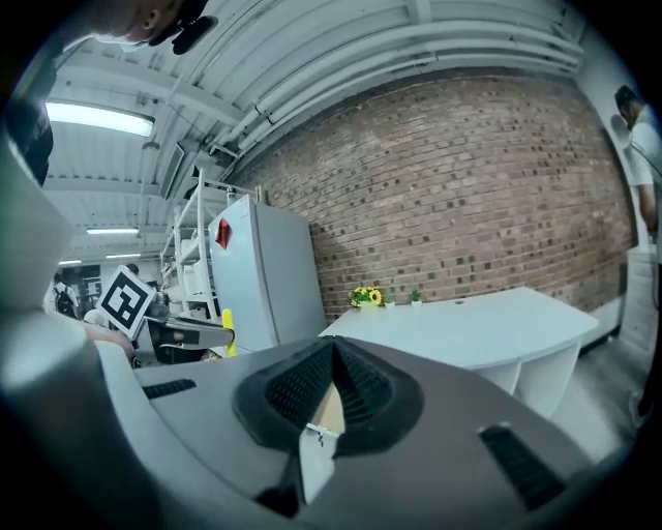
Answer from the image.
- point (x=350, y=127) range from camera (inches): 40.0
- point (x=324, y=343) depth estimate (inches): 3.8
- straight-line distance point (x=350, y=127) to point (x=301, y=148) (inches): 18.9
- point (x=268, y=179) distance from viewpoint (inches): 57.0
- point (x=191, y=211) distance from lens (inches): 45.2
- point (x=301, y=148) depth (inches): 48.7
- depth to point (x=302, y=293) (inches): 38.5
- depth reading for point (x=194, y=192) (inches): 37.7
